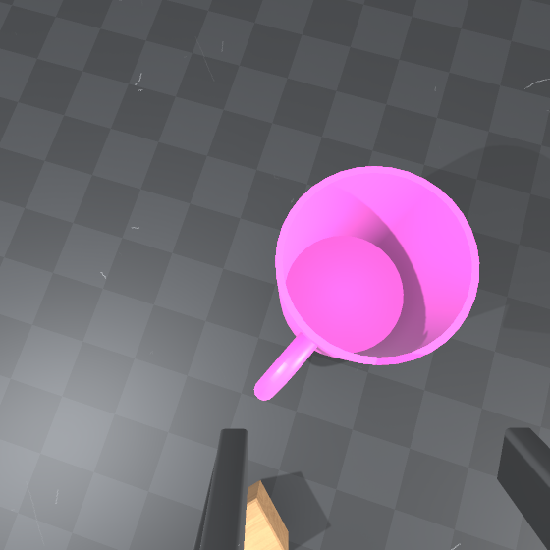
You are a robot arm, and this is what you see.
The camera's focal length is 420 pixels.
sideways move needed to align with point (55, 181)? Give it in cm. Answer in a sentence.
I need to move sideways to line up with point (55, 181), and the move is 17.7 cm left.
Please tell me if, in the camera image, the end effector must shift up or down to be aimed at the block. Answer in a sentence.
For the jaws to point directly at the block, the camera frame direction is down.
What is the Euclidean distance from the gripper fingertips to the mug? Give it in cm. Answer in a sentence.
The separation between the fingertips and the mug measures 17.0 cm.
